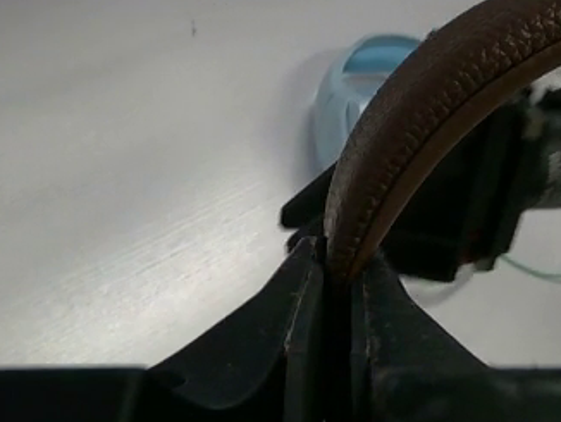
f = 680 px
> Am I right that pixel [441, 64] is closer to the camera than pixel [95, 212], or not? Return a boolean.
True
> Is distance camera to pixel [236, 126] smaller than 10 in? Return a boolean.
False
> What's the z-distance of pixel [243, 207] from the camera? No need to be exact.
22 in
> Between pixel [382, 159] and pixel [236, 126], what's the distance? No need to be exact.
19 in
